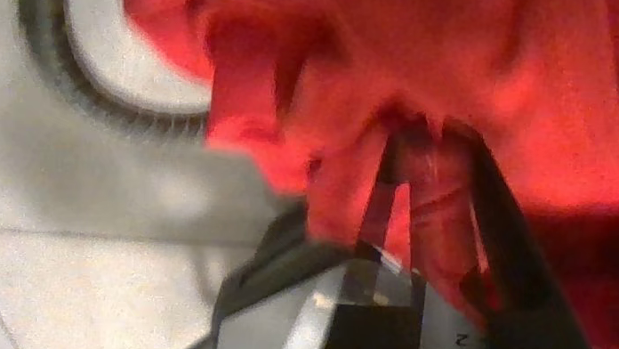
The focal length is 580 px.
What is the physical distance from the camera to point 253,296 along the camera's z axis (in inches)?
18.48

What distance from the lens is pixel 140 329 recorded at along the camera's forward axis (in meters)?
0.91

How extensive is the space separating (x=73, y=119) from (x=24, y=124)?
65 mm

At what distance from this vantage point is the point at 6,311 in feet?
3.11

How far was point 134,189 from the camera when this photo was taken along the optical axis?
2.468ft

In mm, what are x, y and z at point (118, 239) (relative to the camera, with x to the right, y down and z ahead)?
(-253, 86, 810)

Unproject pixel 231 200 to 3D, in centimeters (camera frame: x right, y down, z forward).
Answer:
(-9.5, 3.1, 73.1)

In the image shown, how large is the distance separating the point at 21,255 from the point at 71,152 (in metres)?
0.22

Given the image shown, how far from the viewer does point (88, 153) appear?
0.73 m

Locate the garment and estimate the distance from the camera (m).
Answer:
[525, 54], 0.128 m

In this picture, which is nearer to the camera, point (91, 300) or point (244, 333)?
point (244, 333)

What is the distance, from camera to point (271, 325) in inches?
18.29

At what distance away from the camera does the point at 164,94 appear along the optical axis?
659 millimetres

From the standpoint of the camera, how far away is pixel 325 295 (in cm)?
42.8

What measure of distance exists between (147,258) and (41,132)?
212 mm

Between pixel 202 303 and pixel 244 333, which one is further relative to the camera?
pixel 202 303

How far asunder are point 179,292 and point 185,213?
5.82 inches
